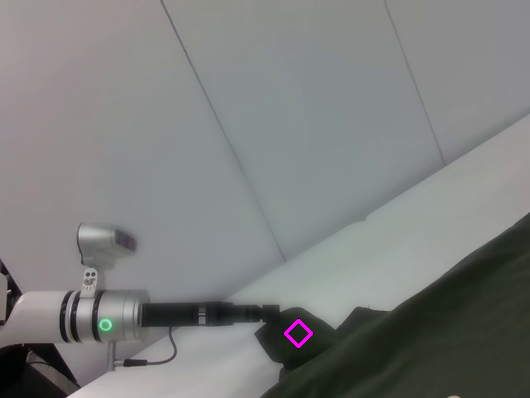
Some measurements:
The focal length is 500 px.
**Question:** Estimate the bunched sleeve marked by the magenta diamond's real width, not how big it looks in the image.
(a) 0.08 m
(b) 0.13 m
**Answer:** (a)

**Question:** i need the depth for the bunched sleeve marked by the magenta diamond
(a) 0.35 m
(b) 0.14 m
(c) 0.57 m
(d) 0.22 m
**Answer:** (c)

